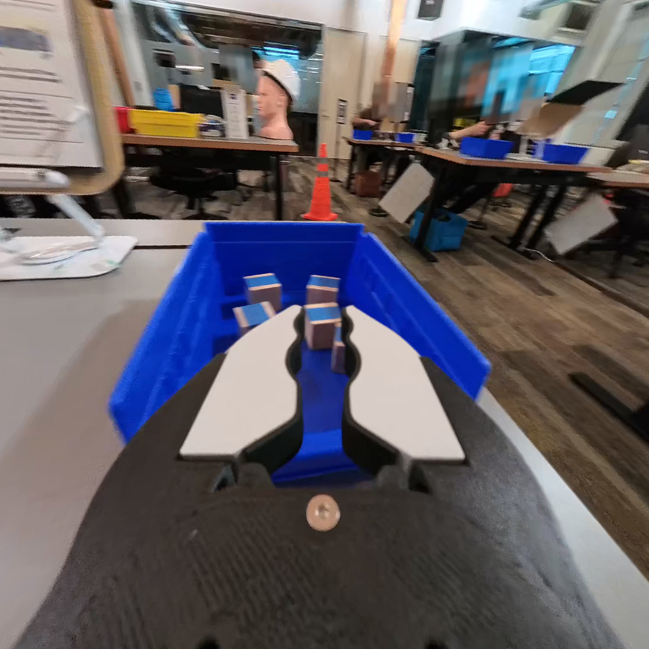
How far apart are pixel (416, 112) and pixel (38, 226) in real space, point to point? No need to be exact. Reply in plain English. The actual distance between pixel (416, 112) and pixel (38, 226) is close to 608cm.
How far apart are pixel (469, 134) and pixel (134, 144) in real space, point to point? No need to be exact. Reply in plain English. The actual distance between pixel (469, 134) and pixel (134, 144) is close to 251cm.
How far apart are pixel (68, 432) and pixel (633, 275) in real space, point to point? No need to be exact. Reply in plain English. The actual distance between pixel (68, 432) and pixel (633, 275) is close to 365cm.
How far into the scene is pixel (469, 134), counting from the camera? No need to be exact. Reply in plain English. From the lens, pixel (469, 134) is about 233cm away.
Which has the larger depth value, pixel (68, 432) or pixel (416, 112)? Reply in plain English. Seen from the camera, of pixel (68, 432) and pixel (416, 112) the further one is pixel (416, 112).
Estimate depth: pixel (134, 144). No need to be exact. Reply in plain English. The camera is separated from pixel (134, 144) by 150cm.
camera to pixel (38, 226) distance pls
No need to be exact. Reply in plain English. The distance from the camera to pixel (38, 226) is 56cm.
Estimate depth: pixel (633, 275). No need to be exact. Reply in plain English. Seen from the camera, pixel (633, 275) lies at a depth of 237cm.
